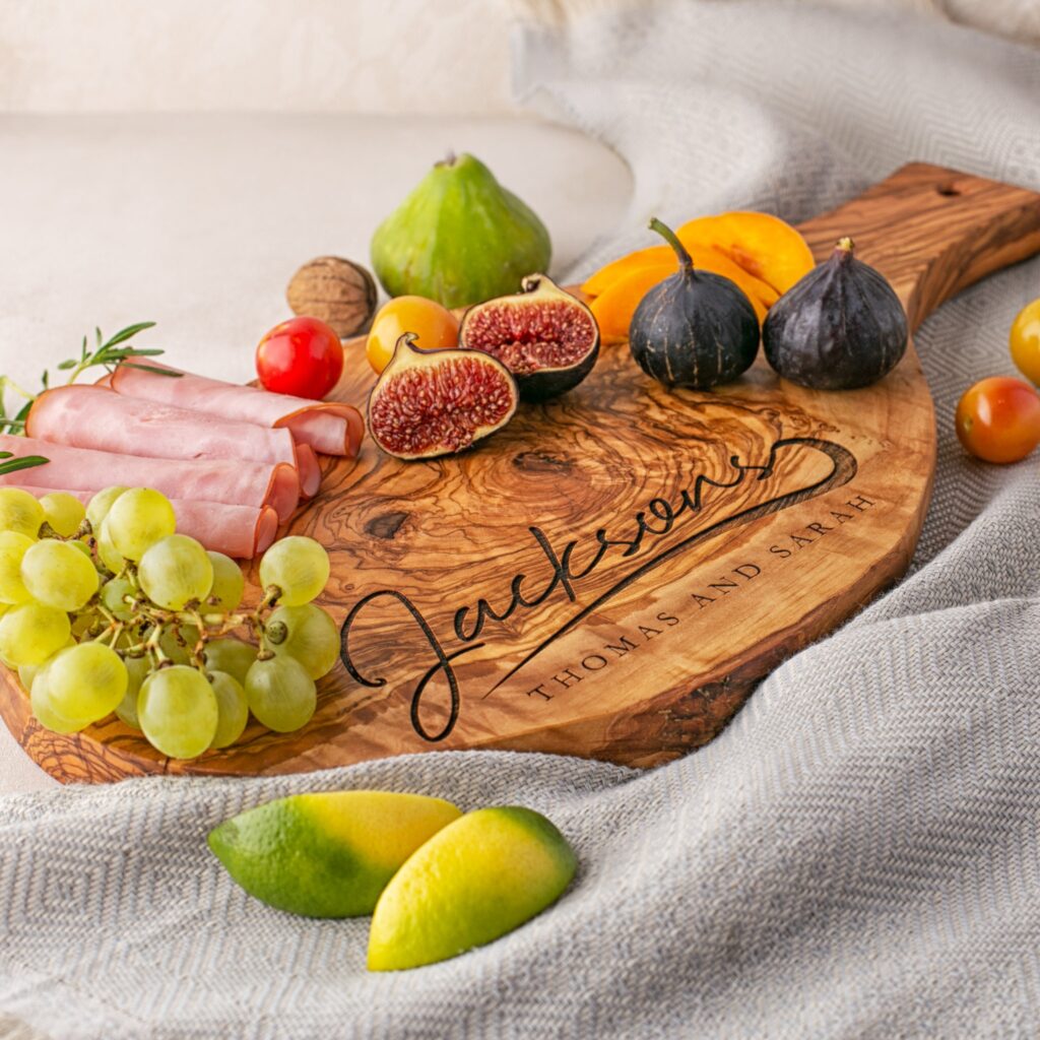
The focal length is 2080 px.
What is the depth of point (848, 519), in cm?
63.2
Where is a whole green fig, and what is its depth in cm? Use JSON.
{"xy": [459, 237], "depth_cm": 79.4}
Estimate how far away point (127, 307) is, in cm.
85.1
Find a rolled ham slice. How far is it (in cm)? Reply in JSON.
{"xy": [160, 431], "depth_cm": 65.3}
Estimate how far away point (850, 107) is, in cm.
91.6
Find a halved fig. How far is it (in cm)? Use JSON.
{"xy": [438, 400], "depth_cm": 67.7}
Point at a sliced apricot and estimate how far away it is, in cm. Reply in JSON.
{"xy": [754, 246], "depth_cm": 74.6}
